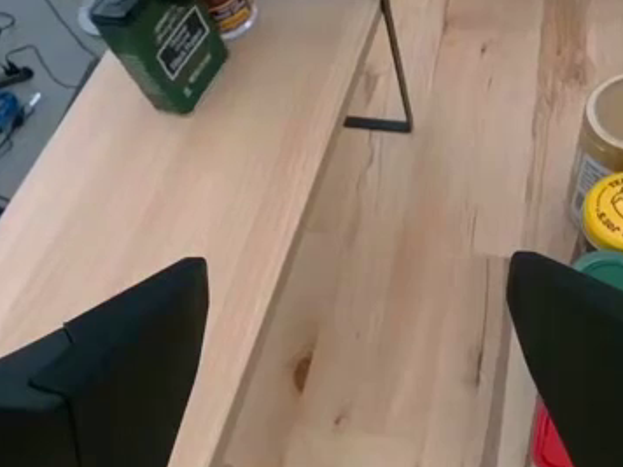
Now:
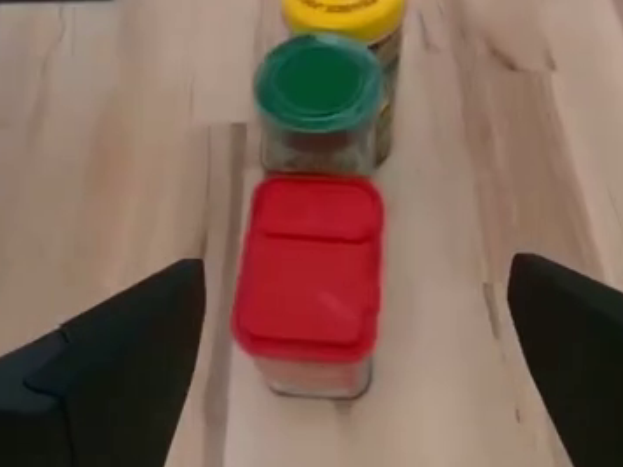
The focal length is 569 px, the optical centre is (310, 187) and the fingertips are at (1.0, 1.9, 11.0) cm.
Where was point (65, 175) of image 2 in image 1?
[375, 279]
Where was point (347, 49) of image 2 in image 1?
out of view
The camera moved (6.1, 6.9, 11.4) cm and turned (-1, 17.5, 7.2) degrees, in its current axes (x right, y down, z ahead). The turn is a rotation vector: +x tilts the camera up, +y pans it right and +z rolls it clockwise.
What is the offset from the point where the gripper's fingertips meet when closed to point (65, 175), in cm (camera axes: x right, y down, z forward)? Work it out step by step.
Match in image 1: (375, 279)
Lens distortion: small
Without the rotation = (375, 279) rotated by (1, -17.5, -7.2) degrees = (211, 272)
Shift in x = 211 - 65 = 146 px
Pixels from centre = 211 - 310 = -99 px
Depth = (focal length * move right - pixels from centre * move ahead) / shift = (569 * 6.1 - (-99) * 11.4) / 146 = (3470.9 - (-1128.6)) / 146 = 4599.5 / 146 = 31.5 cm
Right of the camera = (x - centre x) * depth / focal length = (65 - 310) * 31.5 / 569 = -13.6 cm
Down from the camera = (y - centre y) * depth / focal length = (175 - 187) * 31.5 / 569 = -0.7 cm
Offset = (right, down, depth) - fingertips = (-13.6, -0.7, 31.5) - (1.0, 1.9, 11.0) = (-14.6, -2.6, 20.5) cm
If I closed now, would that point be between the fingertips? no
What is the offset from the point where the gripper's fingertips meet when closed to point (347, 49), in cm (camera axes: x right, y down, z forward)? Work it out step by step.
Match in image 1: out of view, so can't triangulate
Estimated depth ~ 20.1 cm
Right of the camera = (x - centre x) * depth / focal length = (347 - 310) * 20.1 / 569 = 1.3 cm
Down from the camera = (y - centre y) * depth / focal length = (49 - 187) * 20.1 / 569 = -4.9 cm
Offset = (right, down, depth) - fingertips = (1.3, -4.9, 20.1) - (1.0, 1.9, 11.0) = (0.3, -6.8, 9.1) cm
If I closed now, would that point be between the fingertips? no
